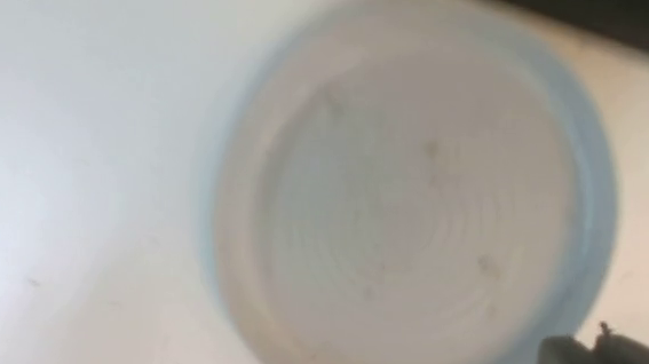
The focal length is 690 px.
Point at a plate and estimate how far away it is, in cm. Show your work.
Pixel: (414, 213)
Endpoints: (232, 132), (594, 295)
Apparent size = √((594 - 232)² + (295 - 132)²) = 397 px
True size ≈ 18.7 cm
Depth = focal length × true size / apparent size = 690 × 18.7 / 397 = 32.5 cm
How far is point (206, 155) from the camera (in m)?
0.356
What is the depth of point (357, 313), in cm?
32.4
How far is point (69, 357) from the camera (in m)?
0.374
